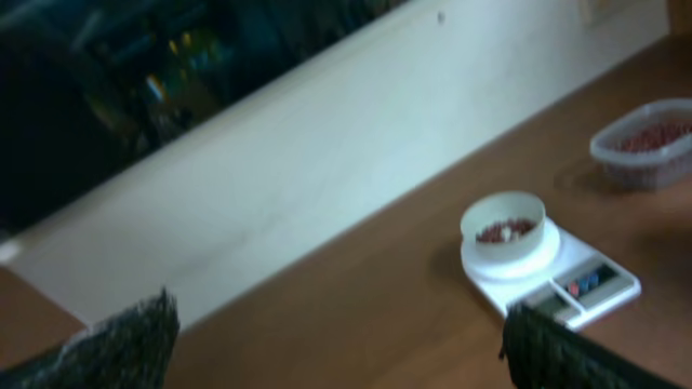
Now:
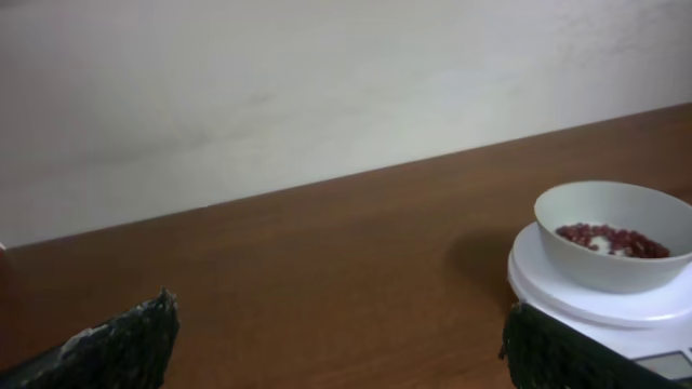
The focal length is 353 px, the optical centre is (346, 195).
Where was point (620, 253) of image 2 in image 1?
[516, 234]
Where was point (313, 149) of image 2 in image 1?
[319, 220]
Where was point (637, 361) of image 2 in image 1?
[528, 298]
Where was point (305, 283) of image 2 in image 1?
[347, 316]
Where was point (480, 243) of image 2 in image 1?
[448, 251]
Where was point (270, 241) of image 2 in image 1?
[315, 296]
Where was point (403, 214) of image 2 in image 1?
[396, 246]
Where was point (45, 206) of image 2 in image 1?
hidden
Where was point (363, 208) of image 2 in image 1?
[368, 250]
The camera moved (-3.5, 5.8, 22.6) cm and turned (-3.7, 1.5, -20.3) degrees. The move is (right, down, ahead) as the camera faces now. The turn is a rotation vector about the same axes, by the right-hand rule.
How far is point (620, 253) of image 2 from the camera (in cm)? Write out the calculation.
In image 1: (516, 234)
Lens distortion: small
Corrected for the turn = (516, 234) rotated by (3.7, -1.5, 20.3) degrees = (484, 265)
Parallax in x = 484 − 620 = -136 px
Pixels from centre = 484 − 346 = 138 px
Depth = (focal length × move right − pixels from centre × move ahead) ÷ parallax = (353 × (-3.5) − 138 × 22.6) ÷ (-136) = (-1235.5 − 3118.8) ÷ (-136) = -4354.3 ÷ (-136) = 32.0 cm
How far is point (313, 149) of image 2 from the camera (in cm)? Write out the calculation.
In image 1: (319, 220)
Lens distortion: small
Corrected for the turn = (319, 220) rotated by (3.7, -1.5, 20.3) degrees = (307, 185)
Parallax in y = 185 − 149 = 36 px
Pixels from centre = 185 − 195 = -10 px
Depth = (focal length × move down − pixels from centre × move ahead) ÷ parallax = (353 × 5.8 − (-10) × 22.6) ÷ 36 = (2047.4 − (-226)) ÷ 36 = 2273.4 ÷ 36 = 63.2 cm
